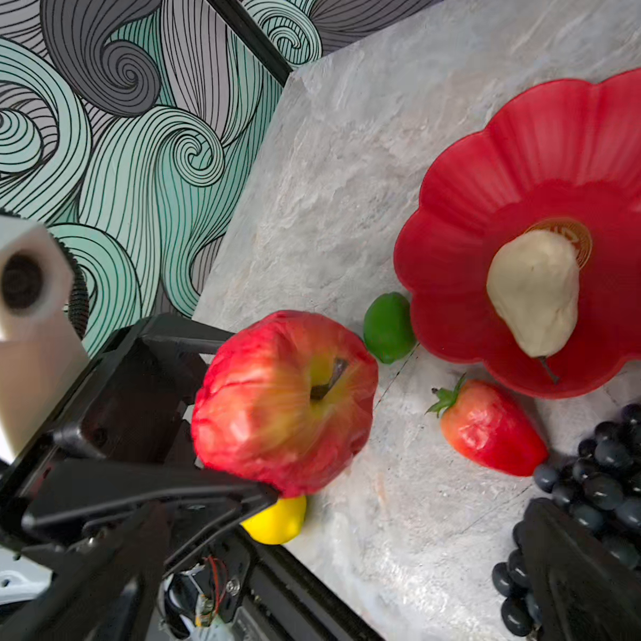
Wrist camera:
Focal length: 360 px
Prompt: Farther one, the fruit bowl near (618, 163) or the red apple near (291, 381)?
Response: the fruit bowl

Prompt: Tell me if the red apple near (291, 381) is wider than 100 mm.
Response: no

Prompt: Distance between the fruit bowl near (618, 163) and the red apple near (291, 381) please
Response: 327 mm

